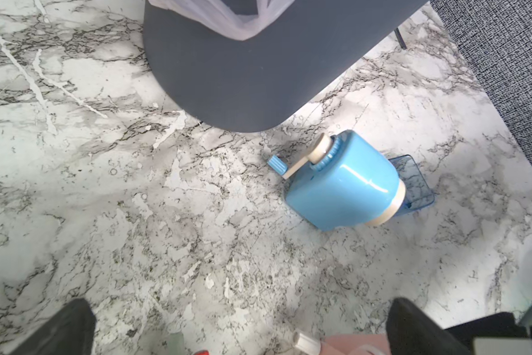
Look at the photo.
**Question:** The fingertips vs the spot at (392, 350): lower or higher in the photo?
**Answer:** The fingertips are higher in the photo.

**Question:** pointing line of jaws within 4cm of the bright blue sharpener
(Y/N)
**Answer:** N.

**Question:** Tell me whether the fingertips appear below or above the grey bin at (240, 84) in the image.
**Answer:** In the image, the fingertips are below the grey bin at (240, 84).

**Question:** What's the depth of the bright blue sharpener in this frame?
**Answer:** It's about 23.7cm away.

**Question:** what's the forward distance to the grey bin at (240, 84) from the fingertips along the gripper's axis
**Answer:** Around 16.0cm to go.

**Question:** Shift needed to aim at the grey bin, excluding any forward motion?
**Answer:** Correction is 0.5cm to the right and 1.9cm up.

